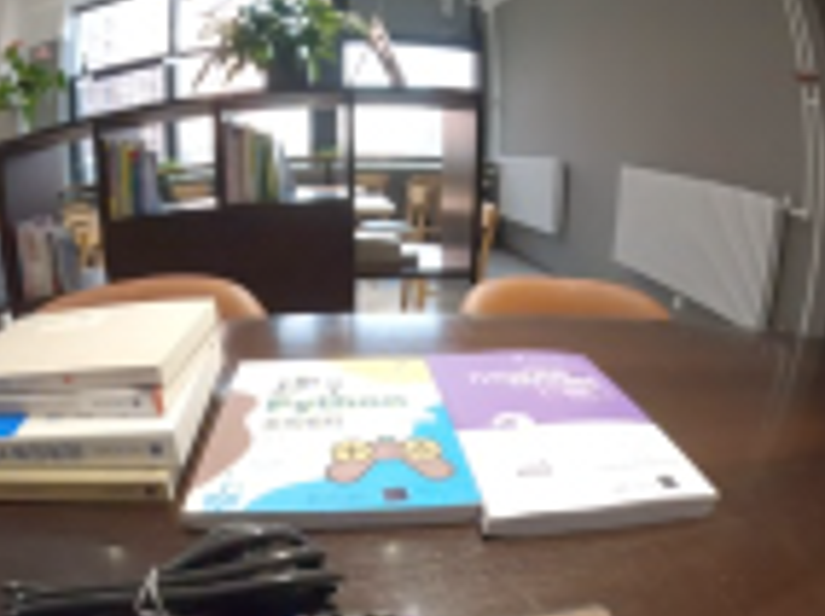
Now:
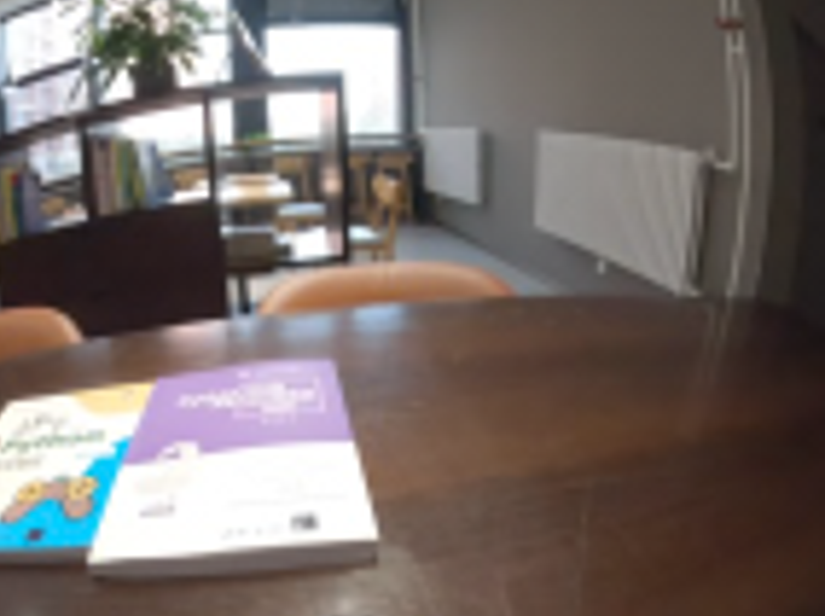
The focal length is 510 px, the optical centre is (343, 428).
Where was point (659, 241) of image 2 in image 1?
[735, 280]
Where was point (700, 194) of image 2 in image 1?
[776, 239]
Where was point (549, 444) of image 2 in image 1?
[767, 438]
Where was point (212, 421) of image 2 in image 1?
[521, 396]
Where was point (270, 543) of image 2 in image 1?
[652, 497]
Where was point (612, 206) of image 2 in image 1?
[692, 244]
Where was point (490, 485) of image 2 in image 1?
[750, 464]
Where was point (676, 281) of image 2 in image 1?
[751, 318]
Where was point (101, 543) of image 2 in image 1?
[490, 500]
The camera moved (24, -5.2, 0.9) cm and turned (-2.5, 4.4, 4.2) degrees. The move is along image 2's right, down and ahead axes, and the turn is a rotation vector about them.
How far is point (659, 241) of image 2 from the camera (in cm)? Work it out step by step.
In image 1: (735, 280)
Lens distortion: too large to triangulate
Estimated depth: about 201.8 cm
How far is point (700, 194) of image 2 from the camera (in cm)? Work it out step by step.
In image 1: (776, 239)
Lens distortion: too large to triangulate
Estimated depth: about 167.2 cm
